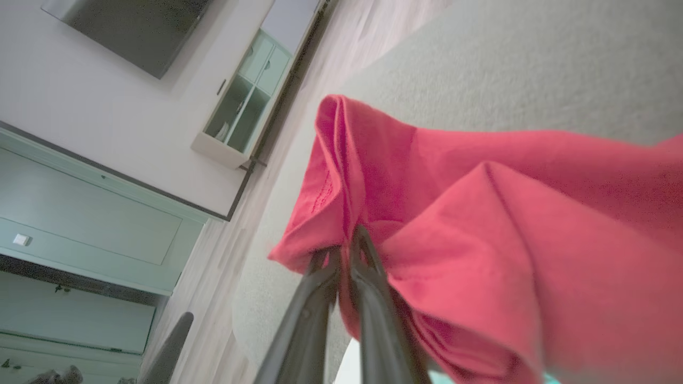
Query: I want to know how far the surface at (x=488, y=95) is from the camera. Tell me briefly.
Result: The surface at (x=488, y=95) sits 182 millimeters from the camera.
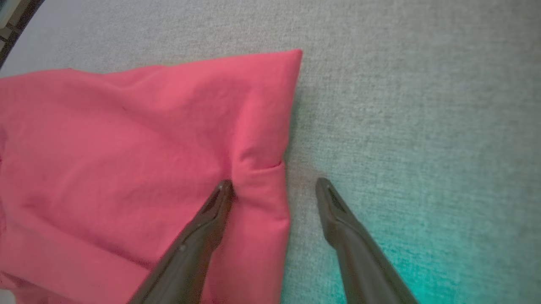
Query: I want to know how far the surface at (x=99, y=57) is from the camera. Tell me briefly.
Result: The surface at (x=99, y=57) sits 168 millimeters from the camera.
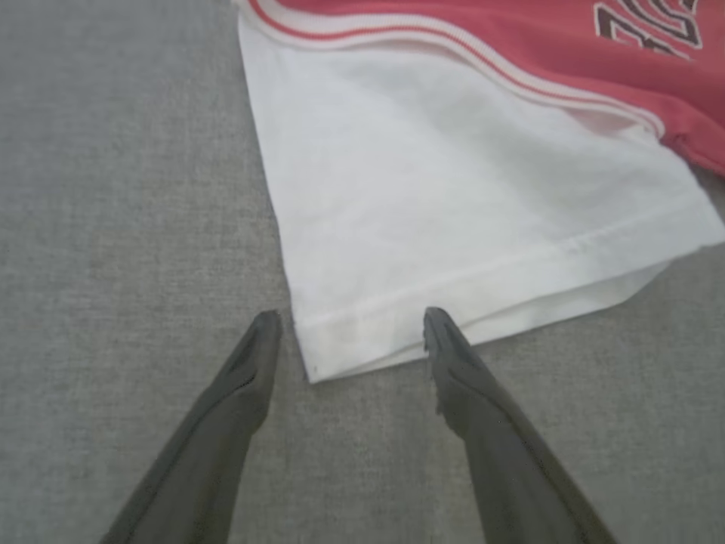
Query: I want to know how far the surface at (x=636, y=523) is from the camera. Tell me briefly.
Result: The surface at (x=636, y=523) sits 109 millimeters from the camera.
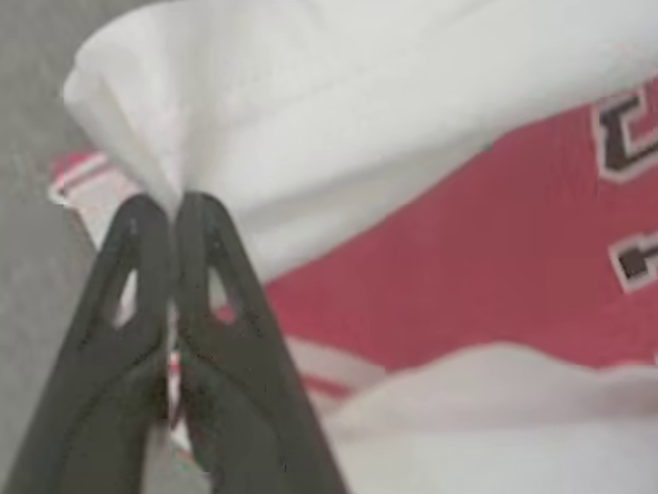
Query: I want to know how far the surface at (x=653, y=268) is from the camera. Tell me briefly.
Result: The surface at (x=653, y=268) sits 247 millimeters from the camera.
